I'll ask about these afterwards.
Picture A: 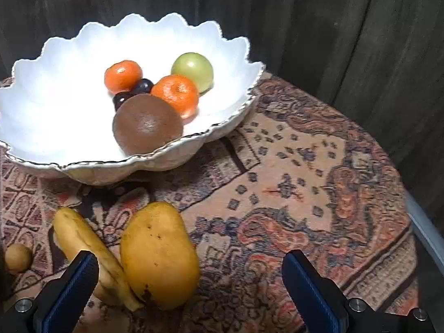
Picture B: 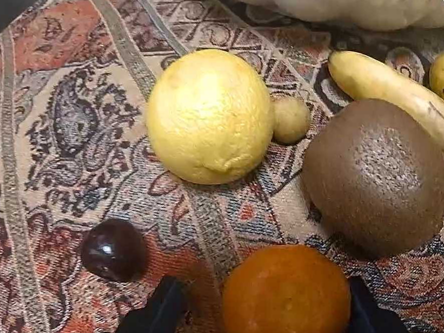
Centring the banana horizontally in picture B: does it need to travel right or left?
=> left
